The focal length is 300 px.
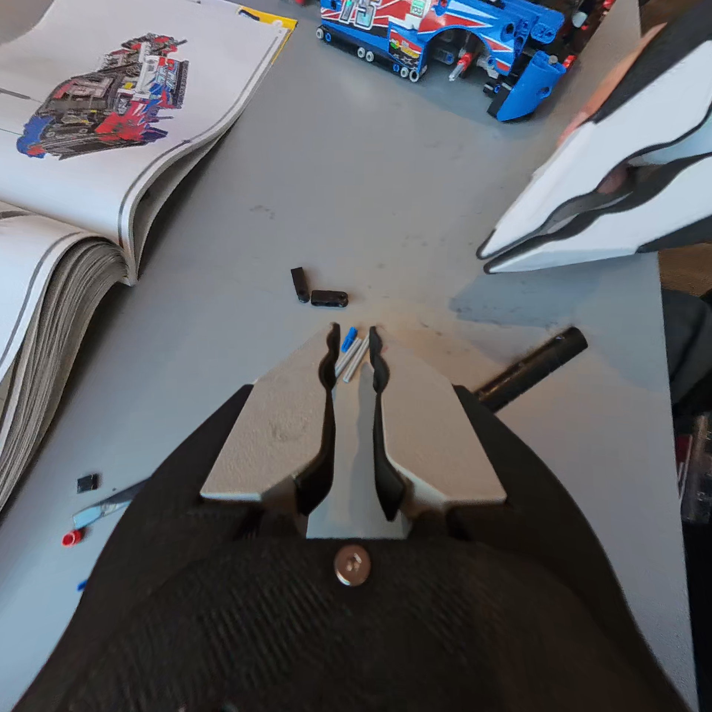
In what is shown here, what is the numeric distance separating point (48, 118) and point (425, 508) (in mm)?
312

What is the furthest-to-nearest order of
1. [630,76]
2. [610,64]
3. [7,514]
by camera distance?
[610,64] > [7,514] > [630,76]

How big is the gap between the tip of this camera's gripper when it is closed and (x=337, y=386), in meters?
0.045

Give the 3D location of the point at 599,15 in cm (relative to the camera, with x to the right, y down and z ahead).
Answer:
(17.1, -23.9, 20.9)

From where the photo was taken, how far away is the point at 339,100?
23.8 cm

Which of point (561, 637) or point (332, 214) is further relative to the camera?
point (332, 214)

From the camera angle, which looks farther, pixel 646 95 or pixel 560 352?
pixel 560 352

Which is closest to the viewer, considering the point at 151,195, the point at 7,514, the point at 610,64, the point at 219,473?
the point at 219,473

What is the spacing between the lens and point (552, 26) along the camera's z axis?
0.187 metres

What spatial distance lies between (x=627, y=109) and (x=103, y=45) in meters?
0.367

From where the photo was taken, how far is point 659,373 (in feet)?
0.614

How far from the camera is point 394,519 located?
157 mm

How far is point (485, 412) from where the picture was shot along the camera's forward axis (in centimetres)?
8.5

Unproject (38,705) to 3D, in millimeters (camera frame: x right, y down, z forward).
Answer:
(-42, 46, 40)

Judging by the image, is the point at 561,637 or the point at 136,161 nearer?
the point at 561,637

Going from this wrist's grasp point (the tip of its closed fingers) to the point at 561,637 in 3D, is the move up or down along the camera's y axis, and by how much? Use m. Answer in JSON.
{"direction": "down", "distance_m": 0.055}

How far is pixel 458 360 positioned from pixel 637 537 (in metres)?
0.134

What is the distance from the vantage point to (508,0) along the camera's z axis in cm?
19.2

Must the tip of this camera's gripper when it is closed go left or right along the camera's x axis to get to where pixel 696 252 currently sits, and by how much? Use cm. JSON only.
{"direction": "right", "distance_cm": 116.2}

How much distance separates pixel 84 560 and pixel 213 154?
10.45 inches

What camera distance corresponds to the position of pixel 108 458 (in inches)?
6.53

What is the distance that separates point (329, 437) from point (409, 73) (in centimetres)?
29.2

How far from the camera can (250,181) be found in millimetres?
216

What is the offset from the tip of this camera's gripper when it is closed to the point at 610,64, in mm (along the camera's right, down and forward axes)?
(218, -234, 103)

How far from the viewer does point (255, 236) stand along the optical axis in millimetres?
205

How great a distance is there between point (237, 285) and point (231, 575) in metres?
0.177

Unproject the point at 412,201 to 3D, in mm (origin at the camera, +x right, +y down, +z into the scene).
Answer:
(41, -112, 216)
